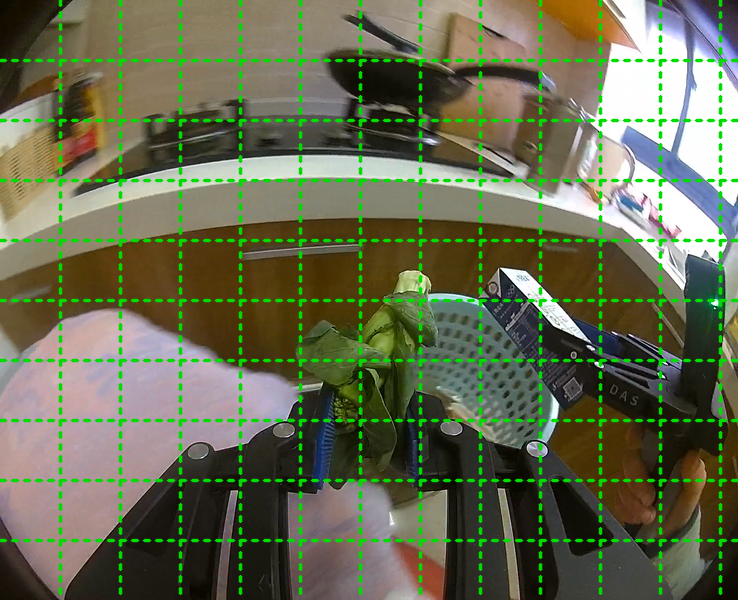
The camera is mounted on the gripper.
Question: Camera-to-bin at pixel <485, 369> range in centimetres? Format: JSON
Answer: {"result_cm": 45.0}

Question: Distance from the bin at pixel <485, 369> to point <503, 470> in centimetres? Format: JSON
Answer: {"result_cm": 42.5}

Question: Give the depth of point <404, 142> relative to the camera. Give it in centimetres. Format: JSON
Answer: {"result_cm": 42.5}

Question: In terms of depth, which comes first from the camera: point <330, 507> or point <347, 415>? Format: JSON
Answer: {"result": "point <347, 415>"}

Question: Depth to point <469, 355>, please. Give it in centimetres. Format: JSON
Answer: {"result_cm": 46.3}

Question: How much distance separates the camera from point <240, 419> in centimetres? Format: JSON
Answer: {"result_cm": 18.5}

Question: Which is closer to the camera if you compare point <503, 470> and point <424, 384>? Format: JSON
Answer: {"result": "point <503, 470>"}

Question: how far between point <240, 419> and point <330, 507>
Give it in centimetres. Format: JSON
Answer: {"result_cm": 9.2}

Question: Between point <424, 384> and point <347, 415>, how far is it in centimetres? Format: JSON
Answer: {"result_cm": 45.5}

